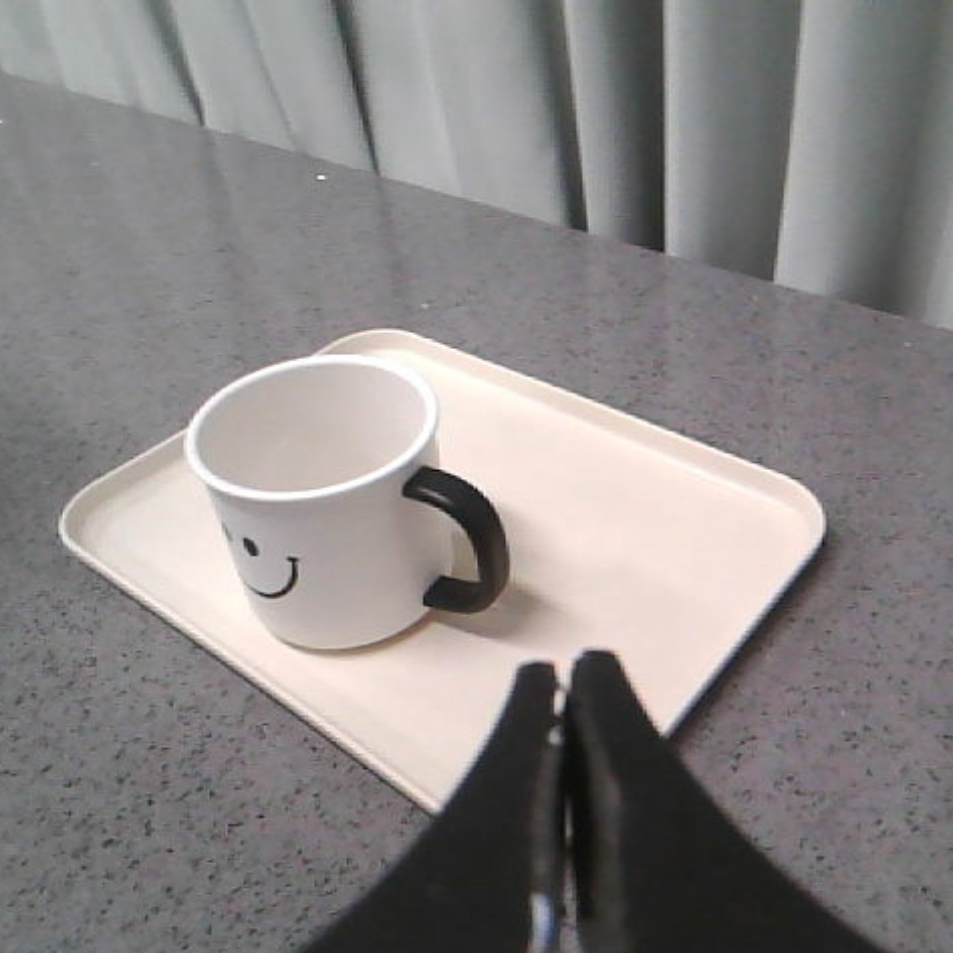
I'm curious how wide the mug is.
8.3 cm
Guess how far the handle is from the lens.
36.1 cm
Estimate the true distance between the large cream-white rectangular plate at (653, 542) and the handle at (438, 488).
12.1 cm
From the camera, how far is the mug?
42.5 cm
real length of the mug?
12.0 cm
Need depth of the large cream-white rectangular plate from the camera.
44.2 cm
